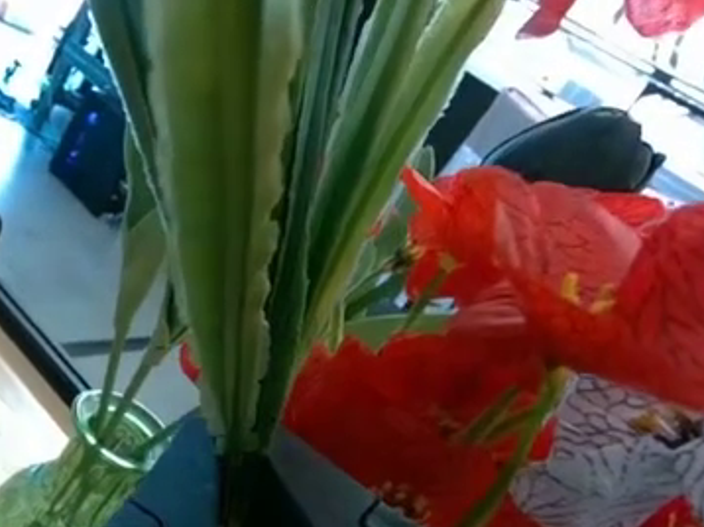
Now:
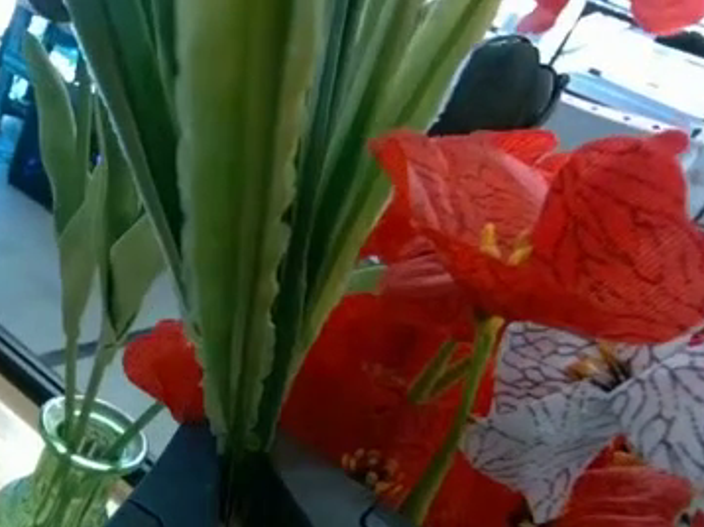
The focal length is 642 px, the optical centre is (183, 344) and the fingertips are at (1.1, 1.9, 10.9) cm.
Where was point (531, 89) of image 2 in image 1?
[632, 160]
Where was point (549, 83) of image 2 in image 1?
[648, 158]
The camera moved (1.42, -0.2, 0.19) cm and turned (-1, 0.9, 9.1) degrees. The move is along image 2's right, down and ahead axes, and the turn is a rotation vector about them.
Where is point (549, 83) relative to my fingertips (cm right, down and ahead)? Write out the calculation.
Match in image 1: (648, 158)
Lens distortion: small
With the camera's turn undone = (648, 158) rotated by (1, -0.9, -9.1) degrees = (600, 78)
Disparity in x = 600 - 549 = 51 px
Pixels from centre = 600 - 183 = 417 px
Depth = (focal length * move right - pixels from centre * move ahead) / disparity = (642 * 1.42 - 417 * 0.19) / 51 = (911.64 - 79.23) / 51 = 832.41 / 51 = 16.3 cm
Right of the camera = (x - centre x) * depth / focal length = (549 - 183) * 16.3 / 642 = 9.3 cm
Down from the camera = (y - centre y) * depth / focal length = (83 - 344) * 16.3 / 642 = -6.6 cm
From the fingertips = (right, down, depth) - fingertips = (9.3, -6.6, 16.3) - (1.1, 1.9, 10.9) = (8.2, -8.5, 5.4) cm
Between the fingers? no
